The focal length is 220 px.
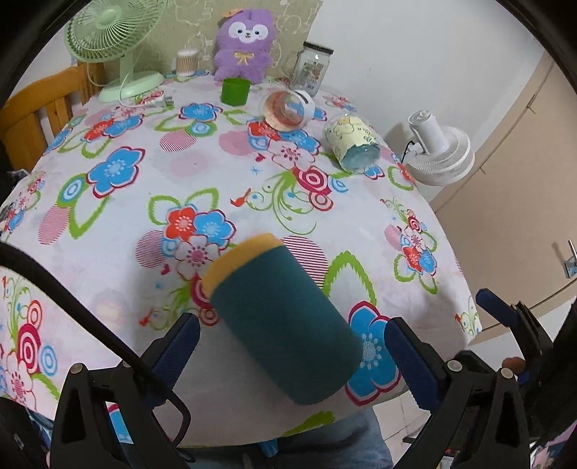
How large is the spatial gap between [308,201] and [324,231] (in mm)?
43

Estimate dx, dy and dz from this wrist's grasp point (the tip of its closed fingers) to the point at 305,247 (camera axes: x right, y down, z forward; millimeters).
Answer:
(15, -39, 87)

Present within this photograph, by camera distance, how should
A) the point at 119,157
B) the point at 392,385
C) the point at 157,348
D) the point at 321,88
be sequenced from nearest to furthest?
the point at 157,348 < the point at 392,385 < the point at 119,157 < the point at 321,88

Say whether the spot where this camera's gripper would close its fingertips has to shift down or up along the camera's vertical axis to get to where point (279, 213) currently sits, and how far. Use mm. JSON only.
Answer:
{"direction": "up", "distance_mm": 75}

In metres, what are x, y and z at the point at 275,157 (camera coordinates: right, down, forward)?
(-0.020, -0.126, 0.277)

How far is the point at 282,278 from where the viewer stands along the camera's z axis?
13.1 cm

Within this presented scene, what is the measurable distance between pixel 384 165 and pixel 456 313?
28.0cm

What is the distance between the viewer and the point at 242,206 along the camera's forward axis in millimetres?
221

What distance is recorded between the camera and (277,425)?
5.10 inches

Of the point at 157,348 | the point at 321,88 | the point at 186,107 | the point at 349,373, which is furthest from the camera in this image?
the point at 321,88

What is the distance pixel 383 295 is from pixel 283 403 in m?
0.145

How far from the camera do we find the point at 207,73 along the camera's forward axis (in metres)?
0.417

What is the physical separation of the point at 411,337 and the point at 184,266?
17.2 cm

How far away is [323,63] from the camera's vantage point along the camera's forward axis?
367 mm

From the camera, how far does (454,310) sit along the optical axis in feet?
0.777

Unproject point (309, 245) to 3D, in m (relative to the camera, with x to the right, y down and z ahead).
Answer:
(0.019, -0.006, 0.220)

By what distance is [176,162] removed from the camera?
0.751ft

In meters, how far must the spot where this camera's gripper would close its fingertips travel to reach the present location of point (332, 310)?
0.029

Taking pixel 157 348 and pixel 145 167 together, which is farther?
pixel 145 167

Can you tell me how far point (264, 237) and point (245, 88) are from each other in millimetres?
335

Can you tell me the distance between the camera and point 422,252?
0.885 ft

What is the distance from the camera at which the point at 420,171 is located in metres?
0.653

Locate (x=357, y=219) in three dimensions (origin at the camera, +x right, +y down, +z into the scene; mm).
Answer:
(81, -40, 259)

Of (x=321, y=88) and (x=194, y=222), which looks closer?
(x=194, y=222)

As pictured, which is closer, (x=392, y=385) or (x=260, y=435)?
(x=260, y=435)

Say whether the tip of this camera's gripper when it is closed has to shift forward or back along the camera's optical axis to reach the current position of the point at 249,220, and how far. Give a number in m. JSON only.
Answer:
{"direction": "forward", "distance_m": 0.085}

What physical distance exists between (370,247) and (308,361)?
6.53 inches
